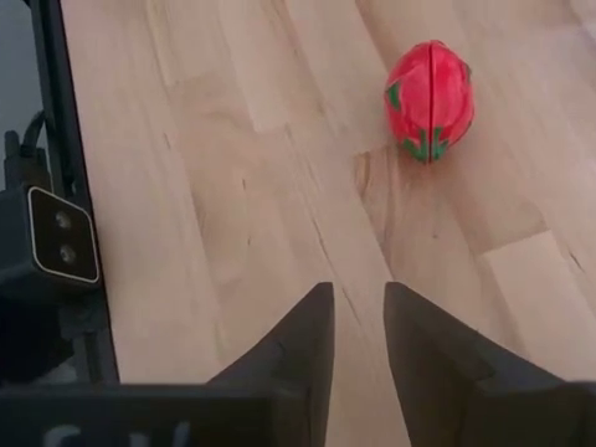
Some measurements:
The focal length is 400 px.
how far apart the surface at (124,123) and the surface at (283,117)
About 10.1 centimeters apart.

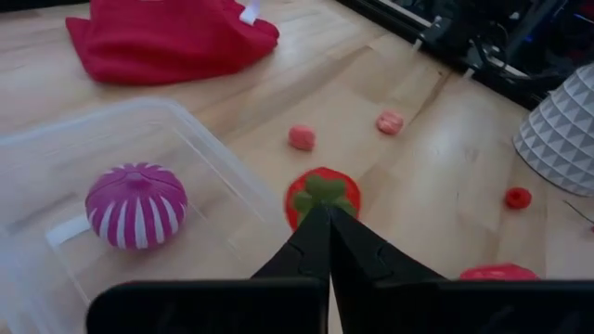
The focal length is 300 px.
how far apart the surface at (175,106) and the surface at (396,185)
About 23.1 centimeters apart.

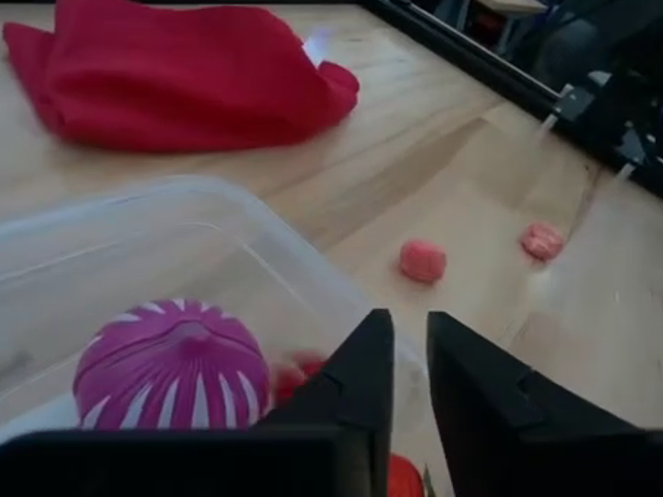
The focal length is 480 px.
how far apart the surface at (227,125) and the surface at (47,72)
About 9.0 centimeters apart.

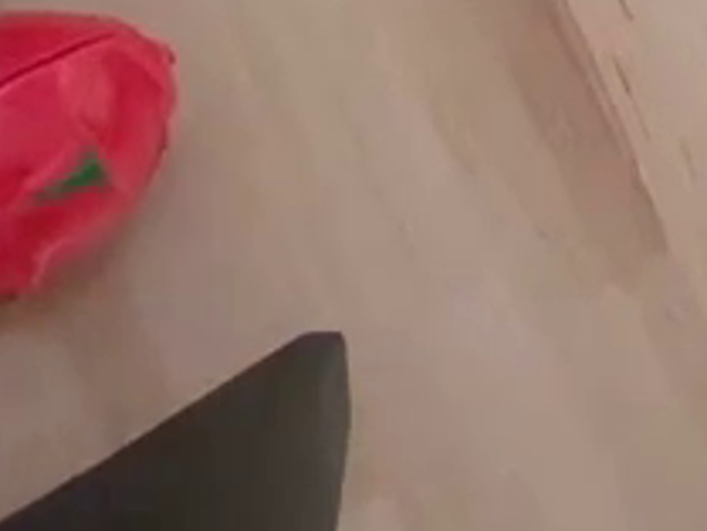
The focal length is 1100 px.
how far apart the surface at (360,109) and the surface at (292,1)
About 3.0 centimeters apart.

